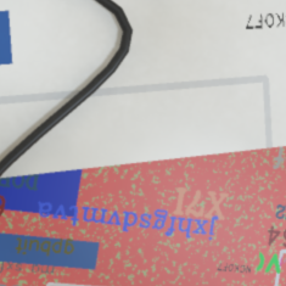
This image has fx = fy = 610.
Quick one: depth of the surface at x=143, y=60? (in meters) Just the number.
0.237

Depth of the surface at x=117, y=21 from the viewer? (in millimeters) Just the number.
232

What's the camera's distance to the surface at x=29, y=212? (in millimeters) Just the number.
231

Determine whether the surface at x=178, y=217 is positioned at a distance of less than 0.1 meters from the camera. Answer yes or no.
no

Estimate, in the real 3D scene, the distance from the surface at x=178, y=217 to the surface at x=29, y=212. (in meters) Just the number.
0.060

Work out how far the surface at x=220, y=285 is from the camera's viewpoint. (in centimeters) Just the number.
26.1

